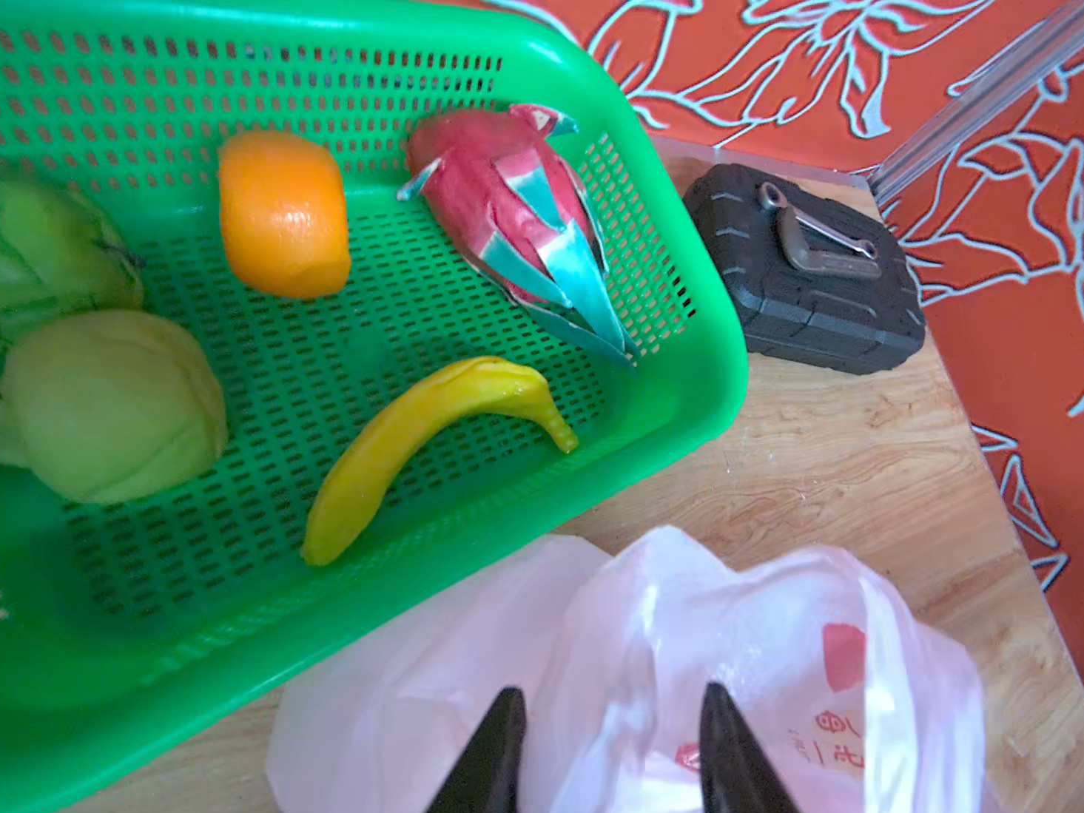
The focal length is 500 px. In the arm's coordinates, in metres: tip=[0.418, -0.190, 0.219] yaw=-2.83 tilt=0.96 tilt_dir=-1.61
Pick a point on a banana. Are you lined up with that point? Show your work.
Banana: at (482, 383)
Going straight down, the gripper lands at: (434, 681)
Error right in the picture ≈ 0.001 m
Error up in the picture ≈ 0.144 m
Picture right, in the arm's axes = (cos(yaw), sin(yaw)) = (cos(-2.83), sin(-2.83)) = (-0.952, -0.307)
Picture up, in the arm's axes = (-sin(yaw), cos(yaw)) = (0.307, -0.952)
Move = error right × picture right + error up × picture up = 0.001 × (-0.952, -0.307) + 0.144 × (0.307, -0.952) = (0.043, -0.137) m
New position = tip + move = (0.418, -0.190) + (0.043, -0.137) = (0.461, -0.327) m
Length of the move = √(0.043² + (-0.137)²) = 0.144 m
Lined up (within 0.02 m)? 0.144 ≥ 0.02, so no
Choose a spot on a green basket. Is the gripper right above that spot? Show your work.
Green basket: at (87, 630)
Going straight down, the gripper lands at: (434, 681)
Error right in the picture ≈ -0.141 m
Error up in the picture ≈ 0.020 m
Picture right, in the arm's axes = (cos(yaw), sin(yaw)) = (cos(-2.83), sin(-2.83)) = (-0.952, -0.307)
Picture up, in the arm's axes = (-sin(yaw), cos(yaw)) = (0.307, -0.952)
Move = error right × picture right + error up × picture up = -0.141 × (-0.952, -0.307) + 0.020 × (0.307, -0.952) = (0.140, 0.024) m
New position = tip + move = (0.418, -0.190) + (0.140, 0.024) = (0.558, -0.166) m
Length of the move = √(0.140² + 0.024²) = 0.142 m
Lined up (within 0.02 m)? 0.142 ≥ 0.02, so no
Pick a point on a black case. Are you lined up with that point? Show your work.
Black case: at (846, 325)
Going straight down, the gripper lands at: (434, 681)
Error right in the picture ≈ 0.290 m
Error up in the picture ≈ 0.249 m
Picture right, in the arm's axes = (cos(yaw), sin(yaw)) = (cos(-2.83), sin(-2.83)) = (-0.952, -0.307)
Picture up, in the arm's axes = (-sin(yaw), cos(yaw)) = (0.307, -0.952)
Move = error right × picture right + error up × picture up = 0.290 × (-0.952, -0.307) + 0.249 × (0.307, -0.952) = (-0.200, -0.326) m
New position = tip + move = (0.418, -0.190) + (-0.200, -0.326) = (0.218, -0.516) m
Length of the move = √((-0.200)² + (-0.326)²) = 0.382 m
Lined up (within 0.02 m)? 0.382 ≥ 0.02, so no
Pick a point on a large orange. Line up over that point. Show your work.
Large orange: at (280, 177)
Going straight down, the gripper lands at: (434, 681)
Error right in the picture ≈ -0.107 m
Error up in the picture ≈ 0.202 m
Picture right, in the arm's axes = (cos(yaw), sin(yaw)) = (cos(-2.83), sin(-2.83)) = (-0.952, -0.307)
Picture up, in the arm's axes = (-sin(yaw), cos(yaw)) = (0.307, -0.952)
Move = error right × picture right + error up × picture up = -0.107 × (-0.952, -0.307) + 0.202 × (0.307, -0.952) = (0.164, -0.159) m
New position = tip + move = (0.418, -0.190) + (0.164, -0.159) = (0.582, -0.349) m
Length of the move = √(0.164² + (-0.159)²) = 0.228 m
Lined up already (within 0.02 m)? 0.228 ≥ 0.02, so no
